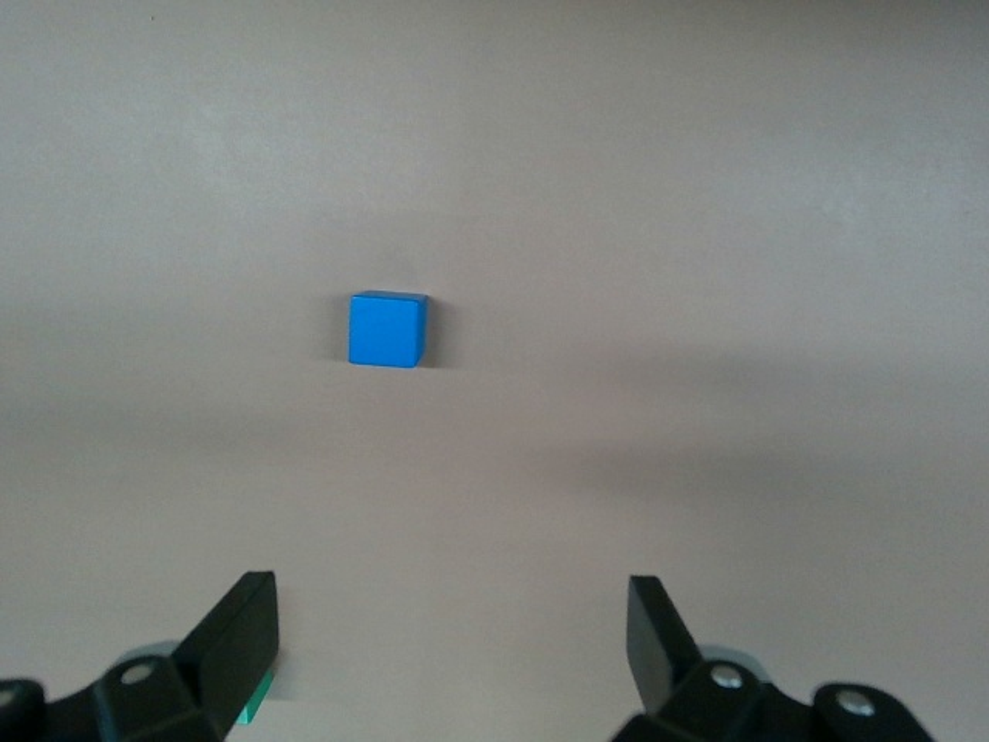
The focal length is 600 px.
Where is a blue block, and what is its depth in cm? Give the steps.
Position in the image: (387, 317)
Edge pixels: (386, 365), (389, 292)
Apparent size = √((389 - 386)² + (365 - 292)²) = 73 px
Real size ≈ 5.2 cm
Distance from the camera = focal length · real size / apparent size = 600 · 5.2 / 73 = 42.7 cm
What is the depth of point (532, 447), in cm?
49.4
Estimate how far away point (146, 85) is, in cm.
43.5
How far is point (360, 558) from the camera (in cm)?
51.9
